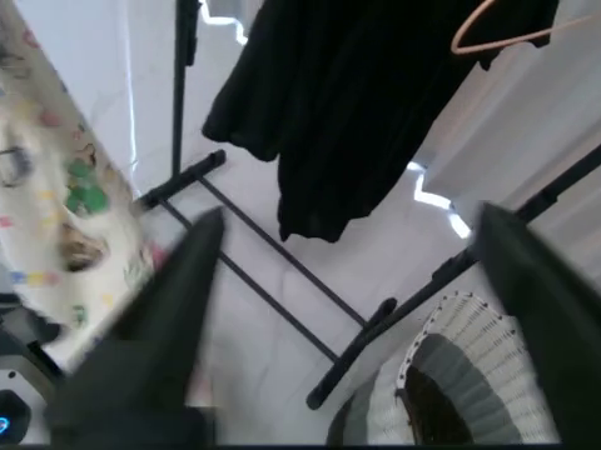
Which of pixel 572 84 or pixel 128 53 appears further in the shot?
pixel 128 53

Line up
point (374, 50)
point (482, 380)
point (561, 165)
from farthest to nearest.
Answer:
point (561, 165), point (482, 380), point (374, 50)

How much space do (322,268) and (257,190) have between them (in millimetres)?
325

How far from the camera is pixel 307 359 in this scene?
1.078m

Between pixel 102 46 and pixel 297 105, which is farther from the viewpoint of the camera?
pixel 102 46

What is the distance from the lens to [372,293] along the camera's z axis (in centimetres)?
122.3

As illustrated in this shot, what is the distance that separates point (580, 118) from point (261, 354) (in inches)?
40.61

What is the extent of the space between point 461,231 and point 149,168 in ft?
3.482

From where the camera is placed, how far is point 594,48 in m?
0.906

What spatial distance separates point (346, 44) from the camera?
0.524 meters

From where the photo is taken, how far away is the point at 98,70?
1370 mm

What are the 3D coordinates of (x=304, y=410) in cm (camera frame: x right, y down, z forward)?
(1.2, 46.8, 101.3)

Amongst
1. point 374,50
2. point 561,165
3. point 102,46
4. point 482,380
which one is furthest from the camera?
point 102,46

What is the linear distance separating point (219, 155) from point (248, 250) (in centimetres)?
33.4

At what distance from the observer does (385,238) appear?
133.2 centimetres

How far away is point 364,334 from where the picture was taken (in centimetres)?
113.8

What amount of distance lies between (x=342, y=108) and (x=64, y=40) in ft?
4.122

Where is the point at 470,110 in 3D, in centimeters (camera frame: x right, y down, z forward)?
(55.0, -37.1, 128.0)

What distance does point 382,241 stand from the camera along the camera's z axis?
1320 mm

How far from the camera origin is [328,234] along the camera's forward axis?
0.883 metres

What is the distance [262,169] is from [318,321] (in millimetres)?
535

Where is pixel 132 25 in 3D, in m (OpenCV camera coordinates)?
(-0.618, -0.735, 1.508)
